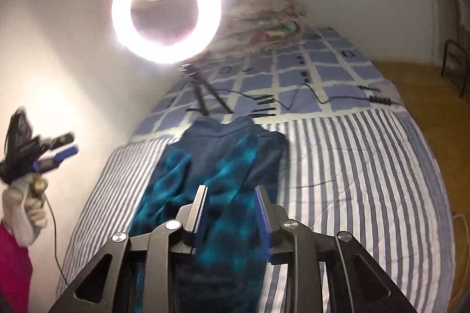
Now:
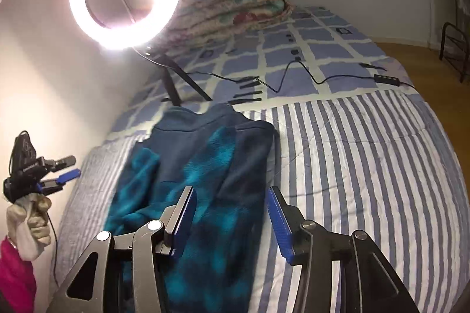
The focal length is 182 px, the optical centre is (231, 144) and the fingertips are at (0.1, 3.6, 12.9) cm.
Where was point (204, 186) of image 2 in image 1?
[234, 177]
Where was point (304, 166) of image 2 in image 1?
[308, 166]
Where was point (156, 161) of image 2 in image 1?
[189, 160]
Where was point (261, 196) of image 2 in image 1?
[276, 187]
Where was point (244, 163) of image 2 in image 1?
[264, 162]
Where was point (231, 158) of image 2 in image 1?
[254, 158]
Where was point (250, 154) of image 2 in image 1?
[268, 155]
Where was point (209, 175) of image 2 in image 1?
[238, 169]
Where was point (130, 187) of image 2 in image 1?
[166, 180]
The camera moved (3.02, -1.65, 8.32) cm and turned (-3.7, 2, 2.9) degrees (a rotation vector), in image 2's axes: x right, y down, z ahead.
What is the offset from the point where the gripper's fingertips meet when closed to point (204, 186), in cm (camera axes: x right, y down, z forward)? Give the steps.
In image 1: (234, 177)
Lens distortion: small
Without the rotation = (234, 177) rotated by (3.7, -2, -2.9) degrees = (229, 165)
Shift in x = 229 − 204 = 25 px
Pixels from centre = 229 − 231 = -2 px
Depth = (focal length × move right − pixels from centre × move ahead) ÷ shift = (182 × 3.02 − (-2) × 8.32) ÷ 25 = (549.64 − (-16.64)) ÷ 25 = 566.28 ÷ 25 = 22.7 cm
Right of the camera = (x − centre x) × depth ÷ focal length = (204 − 231) × 22.7 ÷ 182 = -3.4 cm
Down from the camera = (y − centre y) × depth ÷ focal length = (186 − 144) × 22.7 ÷ 182 = 5.2 cm
From the fingertips = (right, down, depth) − fingertips = (-3.4, 5.2, 22.7) − (0.1, 3.6, 12.9) = (-3.5, 1.6, 9.8) cm
Would closing now pinch that exact spot? no
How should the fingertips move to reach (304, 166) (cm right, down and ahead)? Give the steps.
In image 1: (308, 166)
Lens distortion: small
Without the rotation = (308, 166) rotated by (3.7, -2, -2.9) degrees = (301, 150)
Shift in y = 150 − 166 = -16 px
Pixels from centre = 150 − 144 = 6 px
Depth = (focal length × move down − pixels from centre × move ahead) ÷ shift = (182 × (-1.65) − 6 × 8.32) ÷ (-16) = (-300.3 − 49.92) ÷ (-16) = -350.22 ÷ (-16) = 21.9 cm
Right of the camera ≈ 9.4 cm
Down from the camera ≈ 2.8 cm
From the fingertips = (right, down, depth) − fingertips = (9.4, 2.8, 21.9) − (0.1, 3.6, 12.9) = (9.3, -0.8, 9.0) cm
Would closing now pinch that exact spot? no
